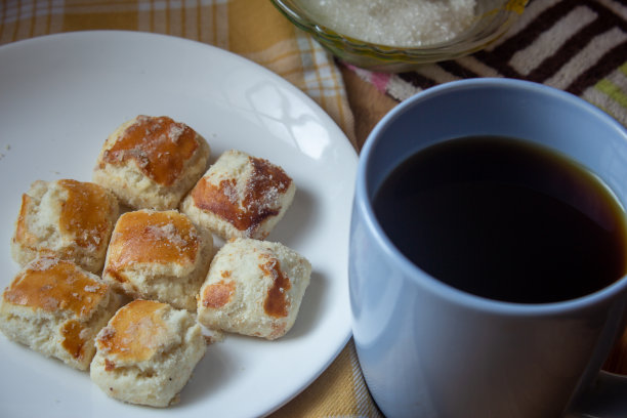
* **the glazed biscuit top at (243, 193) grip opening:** 36 mm
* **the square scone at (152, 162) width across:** 44 mm
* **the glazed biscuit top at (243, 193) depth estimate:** 401 mm
